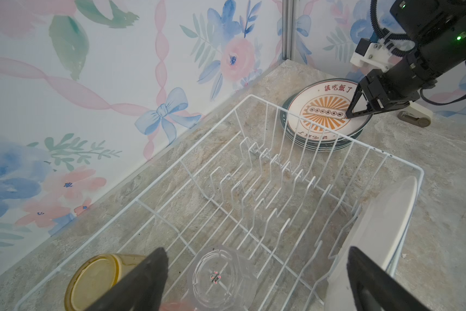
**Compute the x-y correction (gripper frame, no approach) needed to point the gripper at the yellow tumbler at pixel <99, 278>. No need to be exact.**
left 19 cm / down 15 cm

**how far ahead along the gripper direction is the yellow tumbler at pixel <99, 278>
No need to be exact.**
8 cm

